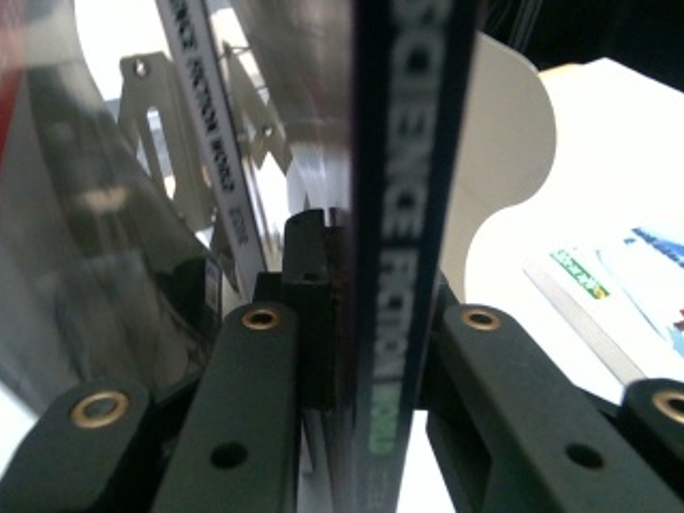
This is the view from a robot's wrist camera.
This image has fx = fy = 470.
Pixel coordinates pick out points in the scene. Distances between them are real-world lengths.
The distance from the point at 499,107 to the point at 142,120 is 19.7 cm.
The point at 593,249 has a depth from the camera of 35.4 cm.
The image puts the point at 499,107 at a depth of 23.1 cm.
